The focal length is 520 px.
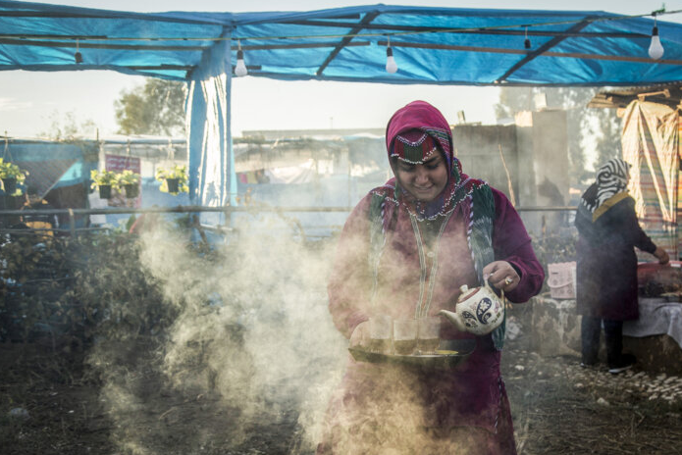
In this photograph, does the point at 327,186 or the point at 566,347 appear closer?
the point at 566,347

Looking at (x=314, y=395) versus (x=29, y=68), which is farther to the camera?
(x=29, y=68)

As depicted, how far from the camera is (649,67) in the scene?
765cm

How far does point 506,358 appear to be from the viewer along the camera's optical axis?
5.98 meters

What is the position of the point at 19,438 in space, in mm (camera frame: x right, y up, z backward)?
(-2367, -1555, -3826)

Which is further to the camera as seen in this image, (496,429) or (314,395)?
(314,395)

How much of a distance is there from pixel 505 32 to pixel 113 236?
209 inches

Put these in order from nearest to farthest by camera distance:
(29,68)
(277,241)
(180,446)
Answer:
(180,446) → (277,241) → (29,68)

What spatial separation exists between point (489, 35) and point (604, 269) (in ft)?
11.2

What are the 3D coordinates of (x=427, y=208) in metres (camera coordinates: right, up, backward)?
(0.35, 0.08, -2.10)

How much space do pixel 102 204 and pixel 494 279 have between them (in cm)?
1440

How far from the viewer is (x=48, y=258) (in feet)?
18.1

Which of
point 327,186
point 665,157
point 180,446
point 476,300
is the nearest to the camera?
point 476,300

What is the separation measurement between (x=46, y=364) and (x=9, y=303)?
825 mm

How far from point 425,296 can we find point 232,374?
11.8ft

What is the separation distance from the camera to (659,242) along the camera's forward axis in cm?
878

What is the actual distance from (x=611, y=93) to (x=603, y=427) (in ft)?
22.0

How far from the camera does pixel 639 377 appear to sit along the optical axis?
5.29 metres

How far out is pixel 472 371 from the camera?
6.52 feet

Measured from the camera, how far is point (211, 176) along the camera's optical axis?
24.7 feet

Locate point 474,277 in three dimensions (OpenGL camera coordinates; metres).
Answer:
(0.52, -0.19, -2.02)

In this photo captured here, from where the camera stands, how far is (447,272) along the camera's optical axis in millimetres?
2031

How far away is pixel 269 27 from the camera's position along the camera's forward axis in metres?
6.58
